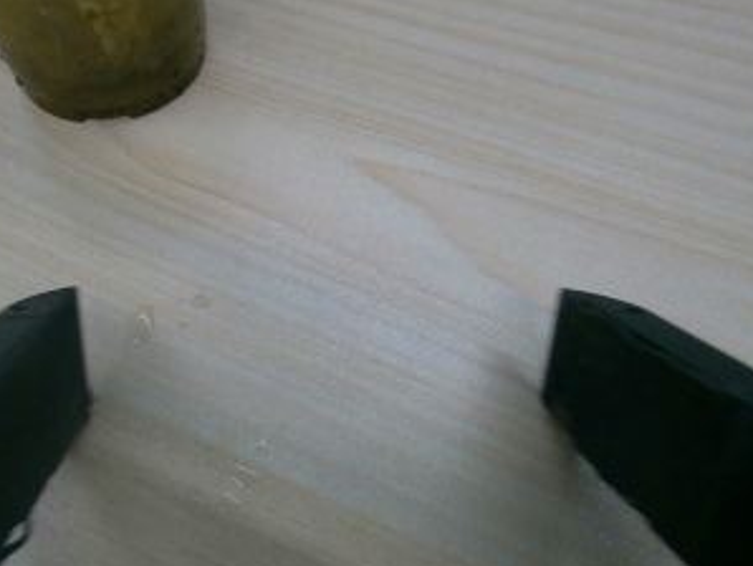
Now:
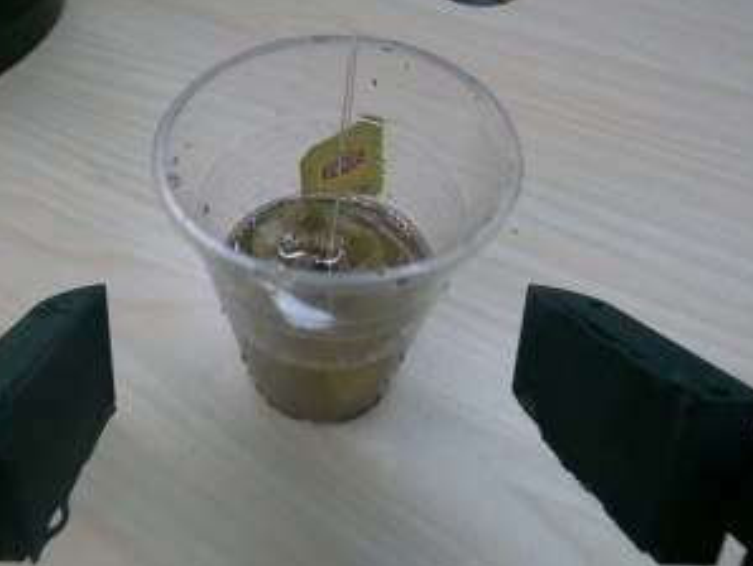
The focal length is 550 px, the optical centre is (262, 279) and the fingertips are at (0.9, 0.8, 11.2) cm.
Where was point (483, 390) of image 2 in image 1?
[317, 70]
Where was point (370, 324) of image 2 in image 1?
out of view
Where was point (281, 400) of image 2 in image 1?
[51, 95]
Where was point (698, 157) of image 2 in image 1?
out of view
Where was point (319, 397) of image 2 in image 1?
[84, 52]
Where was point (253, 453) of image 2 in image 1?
[19, 162]
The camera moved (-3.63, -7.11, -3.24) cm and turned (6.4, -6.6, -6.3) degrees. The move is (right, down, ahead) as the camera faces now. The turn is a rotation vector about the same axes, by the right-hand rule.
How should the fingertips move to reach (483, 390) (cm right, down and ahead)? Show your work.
Match in image 1: (317, 70)
Lens distortion: small
With the camera's turn undone = (317, 70) rotated by (-6.4, 6.6, 6.3) degrees = (398, 145)
Disparity in y = 145 - 390 = -245 px
Pixels from centre = 145 - 279 = -134 px
Depth = (focal length × move down - pixels from centre × move ahead) / disparity = (550 × (-7.11) - (-134) × (-3.24)) / (-245) = (-3910.5 - 434.16) / (-245) = -4344.66 / (-245) = 17.7 cm
Right of the camera = (x - centre x) × depth / focal length = (483 - 262) × 17.7 / 550 = 7.1 cm
Down from the camera = (y - centre y) × depth / focal length = (390 - 279) × 17.7 / 550 = 3.6 cm
From the fingertips = (right, down, depth) - fingertips = (7.1, 3.6, 17.7) - (0.9, 0.8, 11.2) = (6.2, 2.8, 6.5) cm
Between the fingers? no
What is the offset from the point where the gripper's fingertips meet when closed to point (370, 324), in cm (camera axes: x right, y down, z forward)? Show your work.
Match in image 1: out of view, so can't triangulate
Depth by eye ≈ 12.0 cm
Right of the camera = (x - centre x) × depth / focal length = (370 - 262) × 12.0 / 550 = 2.4 cm
Down from the camera = (y - centre y) × depth / focal length = (324 - 279) × 12.0 / 550 = 1.0 cm
From the fingertips = (right, down, depth) - fingertips = (2.4, 1.0, 12.0) - (0.9, 0.8, 11.2) = (1.5, 0.2, 0.8) cm
Between the fingers? maybe
